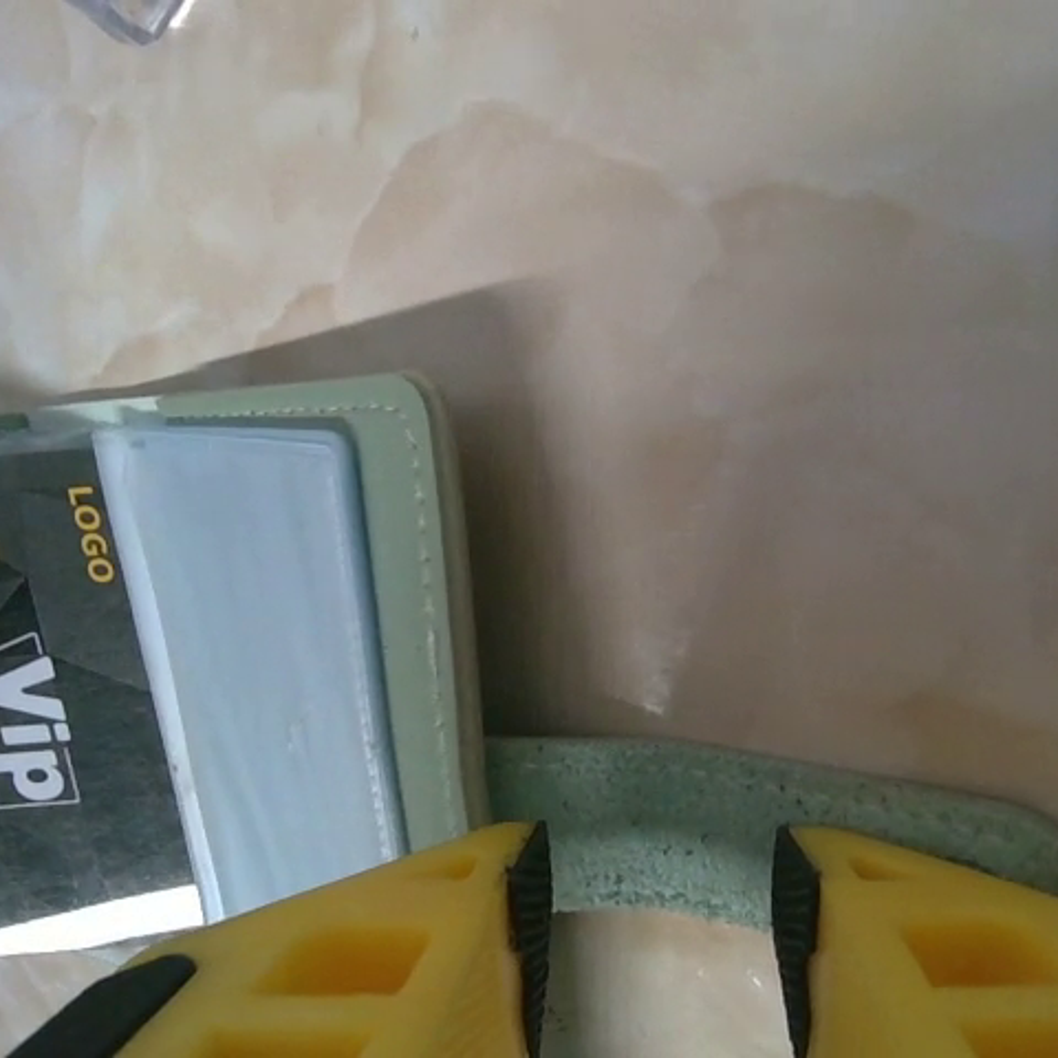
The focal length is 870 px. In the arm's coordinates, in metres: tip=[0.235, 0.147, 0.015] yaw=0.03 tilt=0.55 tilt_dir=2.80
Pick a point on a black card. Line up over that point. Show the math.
Black card: at (67, 803)
Spot straight below the gripper: (684, 848)
Offset right in the image ≈ -0.108 m
Offset up in the image ≈ -0.020 m, after correcting for the viewing angle (in raw pixels, the point is above the landing spot)
Image right, in the arm's axes = (cos(yaw), sin(yaw)) = (cos(0.03), sin(0.03)) = (1.000, 0.030)
Image up, in the arm's axes = (-sin(yaw), cos(yaw)) = (-0.030, 1.000)
Move = offset right · image right + offset up · image up = -0.108 · (1.000, 0.030) + (-0.020) · (-0.030, 1.000) = (-0.107, -0.023) m
Goal = tip + move = (0.235, 0.147) + (-0.107, -0.023) = (0.128, 0.124) m
Distance to move = √((-0.107)² + (-0.023)²) = 0.109 m
Lined up before the move (within 0.02 m)? 0.109 ≥ 0.02, so no
